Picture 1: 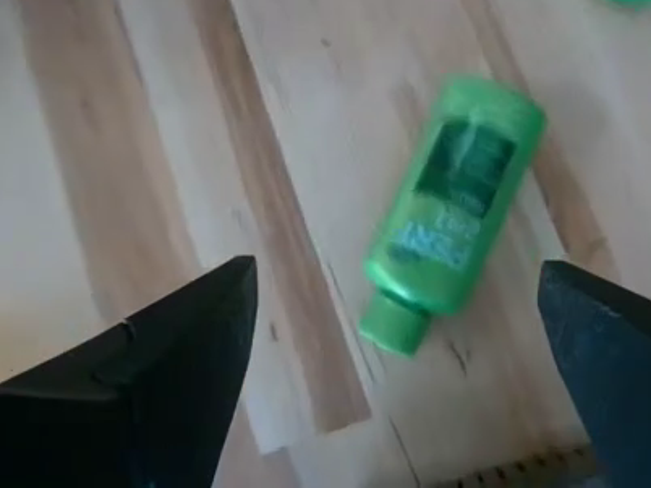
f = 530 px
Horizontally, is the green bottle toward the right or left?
right
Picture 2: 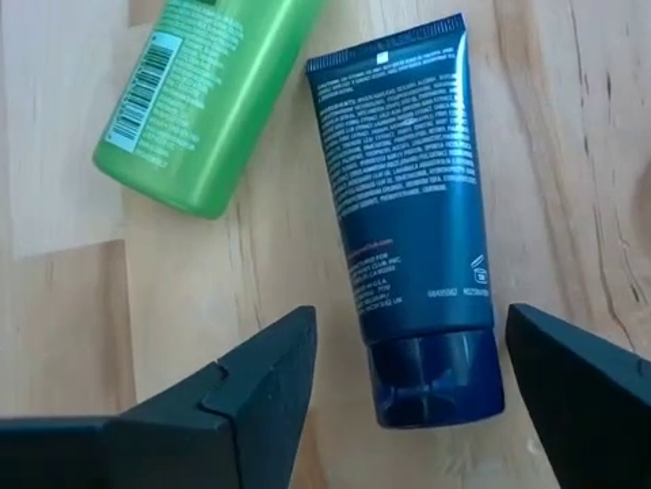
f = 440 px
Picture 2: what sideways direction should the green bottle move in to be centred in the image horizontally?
right
